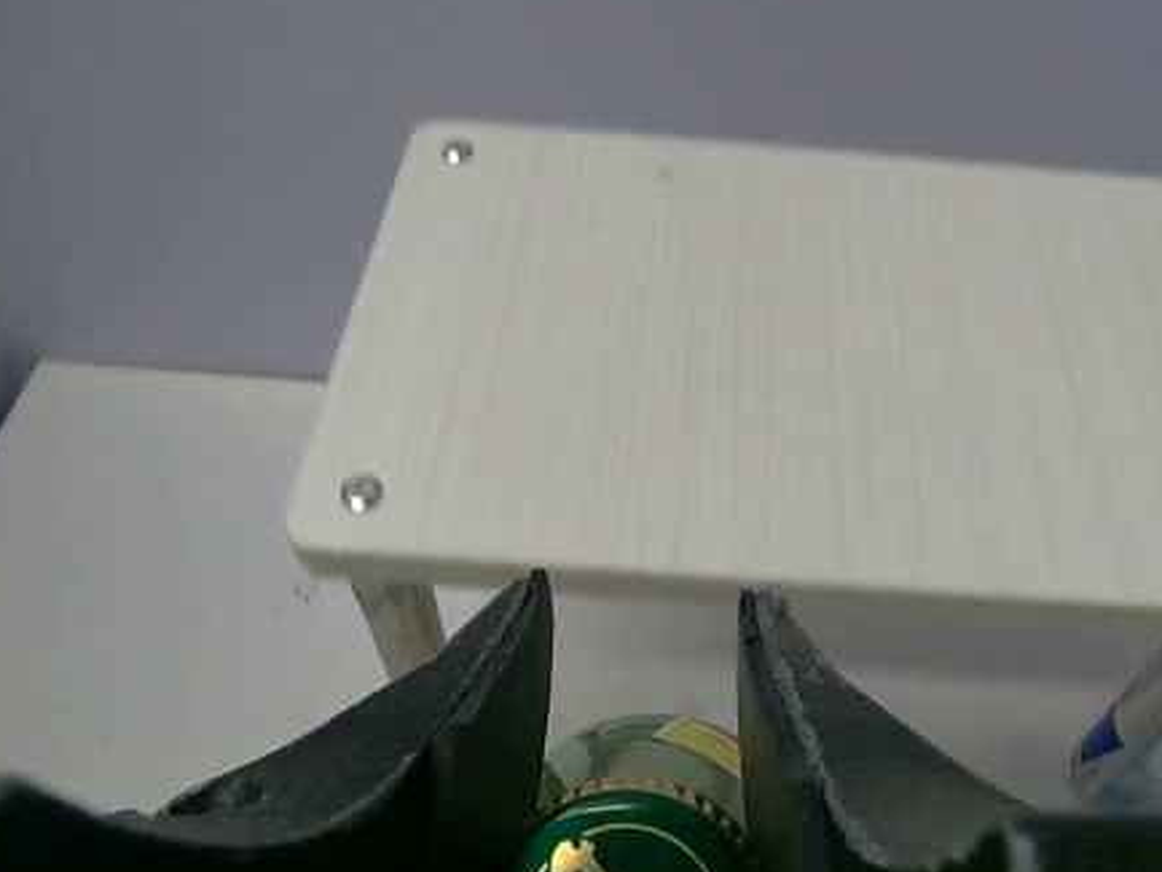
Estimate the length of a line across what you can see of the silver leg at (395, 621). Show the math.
Real size ≈ 2.4 cm
Opposite edges: (370, 632), (437, 605)
Apparent size = √((437 − 370)² + (632 − 605)²) = 72 px
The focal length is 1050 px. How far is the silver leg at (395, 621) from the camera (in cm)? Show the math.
Distance = focal length × real size / apparent size = 1050 × 2.4 / 72 = 35.0 cm
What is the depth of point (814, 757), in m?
0.09
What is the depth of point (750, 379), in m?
0.34
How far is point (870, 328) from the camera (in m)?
0.36
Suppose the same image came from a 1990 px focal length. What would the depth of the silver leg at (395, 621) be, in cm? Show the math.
Distance = focal length × real size / apparent size = 1990 × 2.4 / 72 = 66.3 cm
